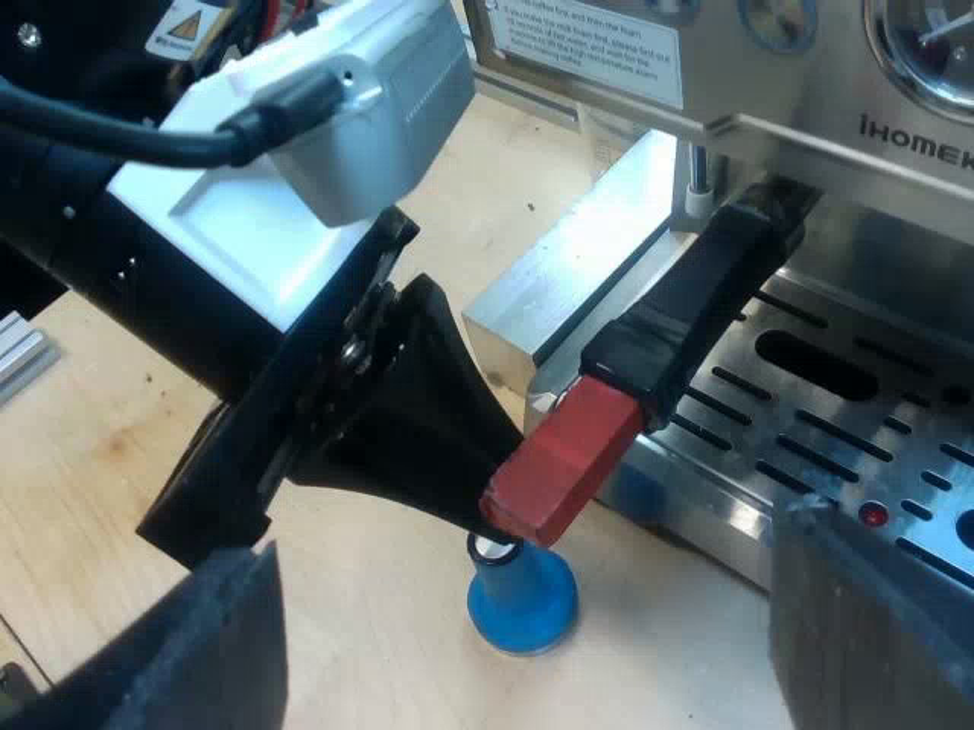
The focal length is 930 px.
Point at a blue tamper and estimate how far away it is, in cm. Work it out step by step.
Pixel: (522, 596)
Edge pixels: (467, 595), (578, 598)
Span in pixels = √((578 - 467)² + (598 - 595)²) = 111 px
Real span ≈ 5.1 cm
Depth = focal length × real span / span in pixels = 930 × 5.1 / 111 = 42.7 cm
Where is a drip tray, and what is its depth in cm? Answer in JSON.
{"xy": [853, 411], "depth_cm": 39.8}
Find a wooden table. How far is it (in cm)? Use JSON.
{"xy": [124, 441], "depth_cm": 54.6}
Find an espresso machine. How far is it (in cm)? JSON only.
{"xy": [898, 139], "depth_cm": 21.7}
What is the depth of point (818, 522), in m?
0.102
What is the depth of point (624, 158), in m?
0.527
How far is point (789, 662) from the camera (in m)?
0.108
